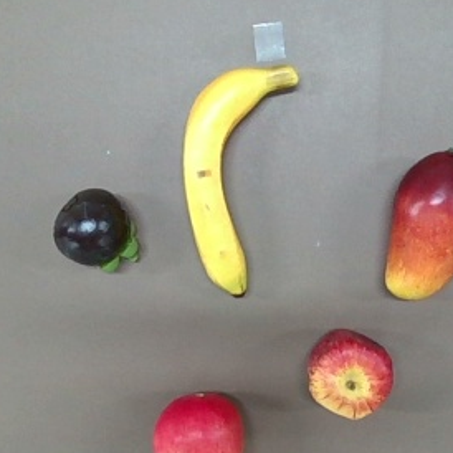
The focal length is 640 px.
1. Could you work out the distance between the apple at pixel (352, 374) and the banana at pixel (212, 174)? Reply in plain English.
Just about 190 mm.
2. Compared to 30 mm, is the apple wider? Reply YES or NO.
YES
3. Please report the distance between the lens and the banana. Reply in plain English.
About 501 mm.
